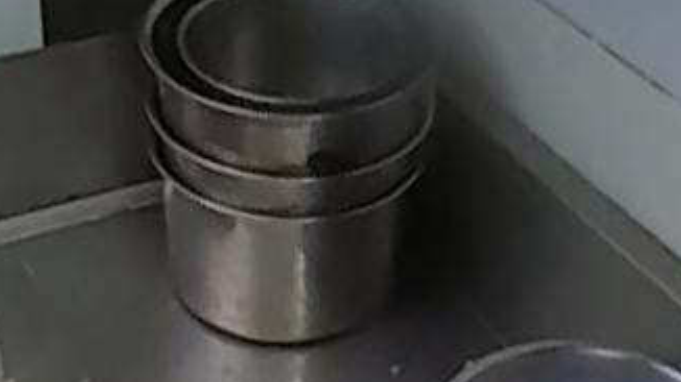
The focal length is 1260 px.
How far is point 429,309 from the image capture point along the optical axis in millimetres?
923

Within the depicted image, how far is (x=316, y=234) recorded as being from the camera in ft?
2.833

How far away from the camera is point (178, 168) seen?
0.876m

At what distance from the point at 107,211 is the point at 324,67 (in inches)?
9.23

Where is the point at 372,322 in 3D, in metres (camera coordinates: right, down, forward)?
(0.024, 0.096, 0.924)

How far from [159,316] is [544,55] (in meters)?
0.352

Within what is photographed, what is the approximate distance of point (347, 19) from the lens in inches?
35.68

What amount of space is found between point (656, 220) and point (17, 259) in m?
0.509

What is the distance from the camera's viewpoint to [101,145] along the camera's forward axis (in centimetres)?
99.5

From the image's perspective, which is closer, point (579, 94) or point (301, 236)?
point (301, 236)

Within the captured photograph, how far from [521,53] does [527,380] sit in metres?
0.292

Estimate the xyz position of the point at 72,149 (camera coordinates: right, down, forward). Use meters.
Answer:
(-0.205, -0.032, 0.981)

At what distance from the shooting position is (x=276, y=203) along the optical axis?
0.851 m

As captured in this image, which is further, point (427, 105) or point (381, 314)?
point (381, 314)

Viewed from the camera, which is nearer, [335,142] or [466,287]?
[335,142]

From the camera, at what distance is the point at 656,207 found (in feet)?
3.294

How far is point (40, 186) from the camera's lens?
98.5 centimetres

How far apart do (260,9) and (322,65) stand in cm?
6.2

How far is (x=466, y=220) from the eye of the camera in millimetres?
893

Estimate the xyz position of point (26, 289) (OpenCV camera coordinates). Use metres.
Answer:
(-0.252, 0.079, 1.033)

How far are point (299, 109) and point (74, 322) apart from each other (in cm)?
36.4
